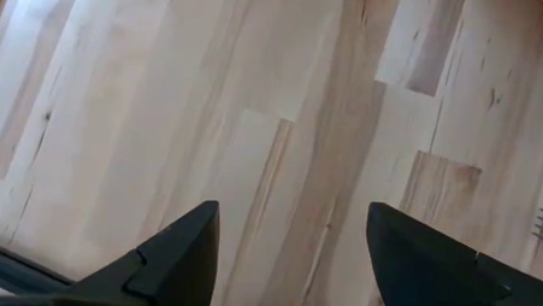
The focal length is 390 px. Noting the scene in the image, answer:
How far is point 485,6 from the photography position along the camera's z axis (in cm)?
28.6

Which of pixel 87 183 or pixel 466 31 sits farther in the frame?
pixel 87 183

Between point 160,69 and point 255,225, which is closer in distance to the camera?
point 255,225

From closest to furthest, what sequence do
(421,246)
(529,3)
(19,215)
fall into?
(421,246) → (529,3) → (19,215)

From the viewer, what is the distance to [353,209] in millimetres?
283

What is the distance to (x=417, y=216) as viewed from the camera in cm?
27.6

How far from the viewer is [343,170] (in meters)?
0.287

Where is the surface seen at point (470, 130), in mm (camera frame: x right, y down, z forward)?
(141, -16, 277)

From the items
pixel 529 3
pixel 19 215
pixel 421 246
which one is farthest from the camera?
pixel 19 215

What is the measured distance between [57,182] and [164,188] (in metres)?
0.097

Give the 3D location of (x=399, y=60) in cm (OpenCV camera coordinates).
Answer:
(9.5, -6.9, 29.1)

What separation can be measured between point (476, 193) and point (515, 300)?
0.783 feet

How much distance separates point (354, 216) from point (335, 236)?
0.067 ft

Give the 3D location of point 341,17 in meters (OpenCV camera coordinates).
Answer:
(0.054, -0.105, 0.302)

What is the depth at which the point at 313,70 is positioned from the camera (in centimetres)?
30.0

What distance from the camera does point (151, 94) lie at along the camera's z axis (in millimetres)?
320

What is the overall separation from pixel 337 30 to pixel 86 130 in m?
0.222

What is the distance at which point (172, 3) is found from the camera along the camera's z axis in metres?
0.327

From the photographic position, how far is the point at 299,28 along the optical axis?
30.7 cm

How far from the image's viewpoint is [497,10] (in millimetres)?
284

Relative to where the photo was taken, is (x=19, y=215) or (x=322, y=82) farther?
(x=19, y=215)

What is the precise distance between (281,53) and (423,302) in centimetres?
25.5
